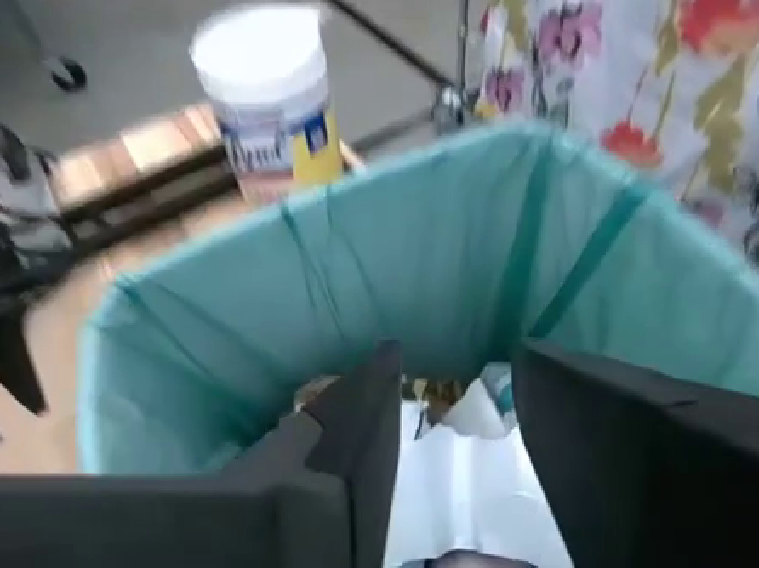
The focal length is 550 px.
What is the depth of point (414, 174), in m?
0.246
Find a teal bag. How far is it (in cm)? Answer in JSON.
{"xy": [283, 247], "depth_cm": 23.4}
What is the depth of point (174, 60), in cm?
235.1
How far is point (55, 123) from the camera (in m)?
2.102
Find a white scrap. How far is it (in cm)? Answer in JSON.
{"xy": [451, 483], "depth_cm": 24.4}
